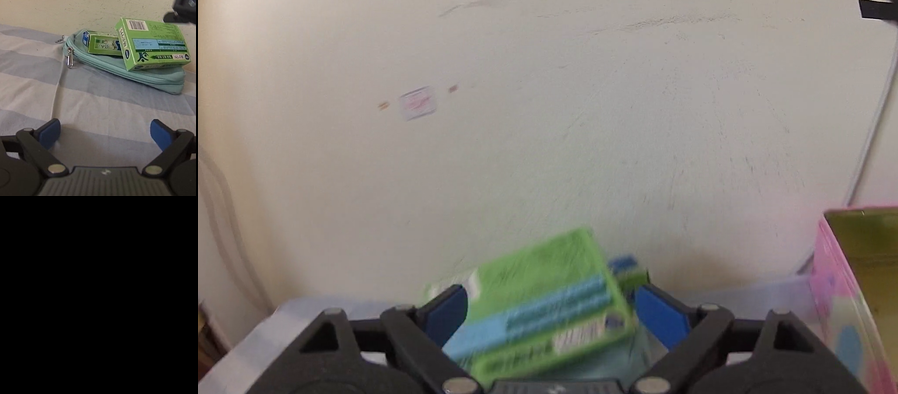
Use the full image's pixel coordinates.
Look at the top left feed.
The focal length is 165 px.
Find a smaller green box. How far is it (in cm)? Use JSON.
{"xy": [103, 44], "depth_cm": 24.8}
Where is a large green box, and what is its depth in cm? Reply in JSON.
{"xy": [153, 46], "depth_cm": 23.3}
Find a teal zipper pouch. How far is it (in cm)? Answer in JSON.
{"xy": [131, 73], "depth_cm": 23.7}
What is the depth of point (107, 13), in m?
0.32
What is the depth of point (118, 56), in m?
0.27
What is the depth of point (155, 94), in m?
0.25
